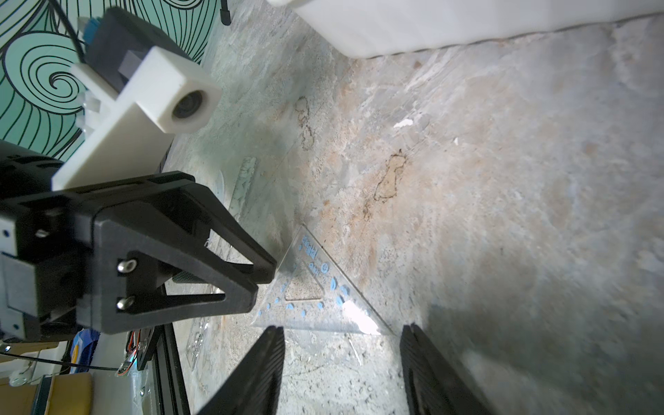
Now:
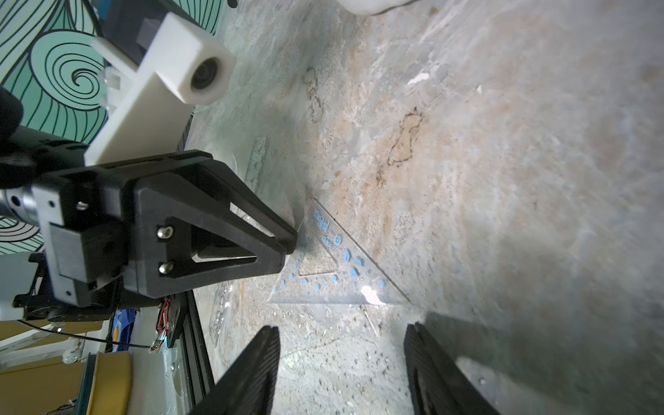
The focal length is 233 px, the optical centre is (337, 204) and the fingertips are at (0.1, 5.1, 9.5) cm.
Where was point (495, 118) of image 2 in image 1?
[469, 169]
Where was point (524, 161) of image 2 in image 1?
[493, 210]
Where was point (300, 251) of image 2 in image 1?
[287, 276]
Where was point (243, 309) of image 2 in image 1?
[225, 331]
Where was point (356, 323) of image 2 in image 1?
[340, 351]
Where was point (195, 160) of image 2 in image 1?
[176, 184]
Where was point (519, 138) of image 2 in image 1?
[489, 189]
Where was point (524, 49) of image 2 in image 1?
[493, 112]
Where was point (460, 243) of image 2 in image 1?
[438, 280]
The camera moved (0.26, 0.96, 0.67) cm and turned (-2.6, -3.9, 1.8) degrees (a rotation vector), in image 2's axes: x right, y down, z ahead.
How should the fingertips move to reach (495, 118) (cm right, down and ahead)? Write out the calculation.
In image 1: (469, 169)
Lens distortion: small, but non-square pixels can throw off triangulation
Depth by eye ~ 8.5 cm
Right of the camera ~ 5.7 cm
Down from the camera ~ -2.9 cm
Offset = (right, down, depth) - fingertips = (5.7, -2.9, 8.5) - (0.1, 5.1, 9.5) = (5.6, -8.0, -1.0) cm
Would the fingertips close on that exact spot? no
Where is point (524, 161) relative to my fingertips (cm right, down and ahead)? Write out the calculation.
In image 1: (493, 210)
Lens distortion: small, but non-square pixels can throw off triangulation
Depth by eye ~ 7.7 cm
Right of the camera = (x - centre x) * depth / focal length = (524 - 337) * 7.7 / 233 = 6.2 cm
Down from the camera = (y - centre y) * depth / focal length = (161 - 204) * 7.7 / 233 = -1.4 cm
Offset = (right, down, depth) - fingertips = (6.2, -1.4, 7.7) - (0.1, 5.1, 9.5) = (6.1, -6.5, -1.8) cm
Would the fingertips close on that exact spot? no
